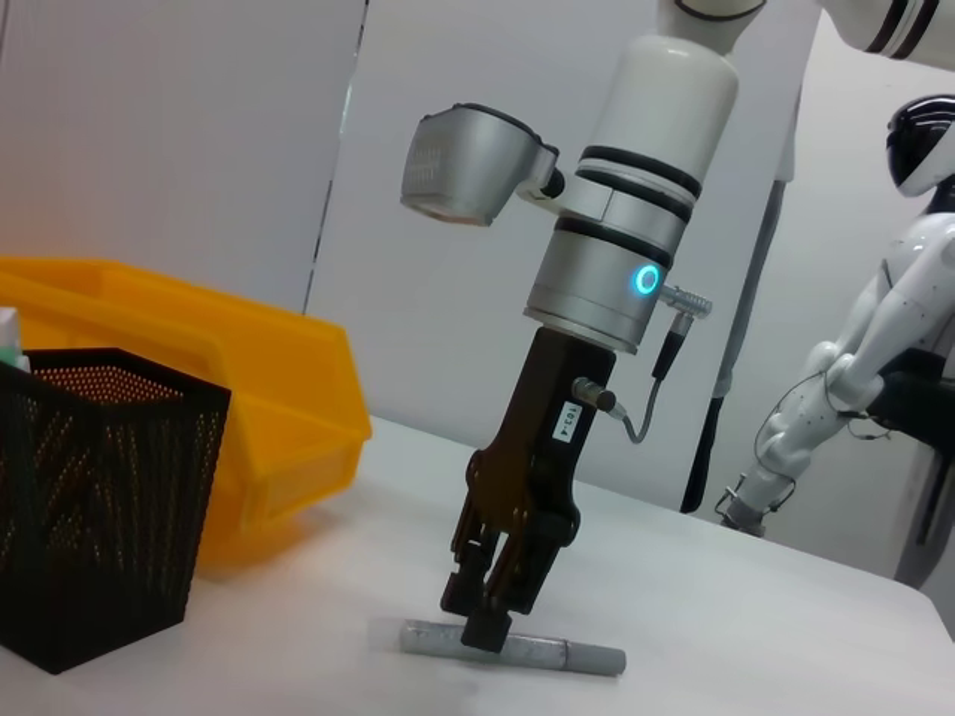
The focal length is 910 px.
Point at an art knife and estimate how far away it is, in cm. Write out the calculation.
Location: (515, 649)
Edge pixels: (399, 634), (625, 665)
Apparent size = √((625 - 399)² + (665 - 634)²) = 228 px
Physical size ≈ 11.6 cm
Distance = focal length · physical size / apparent size = 910 · 11.6 / 228 = 46.3 cm
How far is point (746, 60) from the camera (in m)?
0.788
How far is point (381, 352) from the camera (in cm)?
88.7
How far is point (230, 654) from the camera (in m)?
0.395
